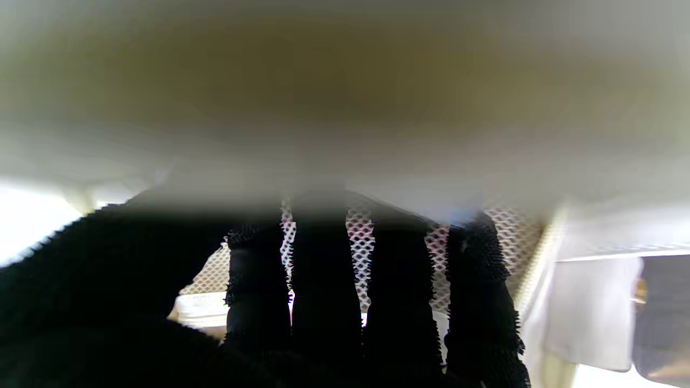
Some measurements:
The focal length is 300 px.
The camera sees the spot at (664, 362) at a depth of 28.3 cm.
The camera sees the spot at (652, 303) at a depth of 29.5 cm.
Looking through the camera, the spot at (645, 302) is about 29.9 cm away.
